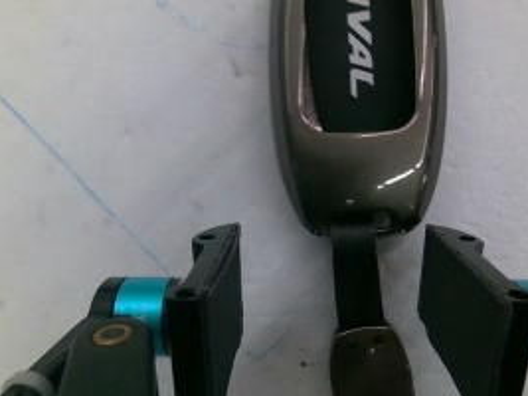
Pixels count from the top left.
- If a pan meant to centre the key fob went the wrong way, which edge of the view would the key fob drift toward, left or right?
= right
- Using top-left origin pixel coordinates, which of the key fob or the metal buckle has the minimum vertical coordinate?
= the key fob
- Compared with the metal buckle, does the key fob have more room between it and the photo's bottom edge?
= yes
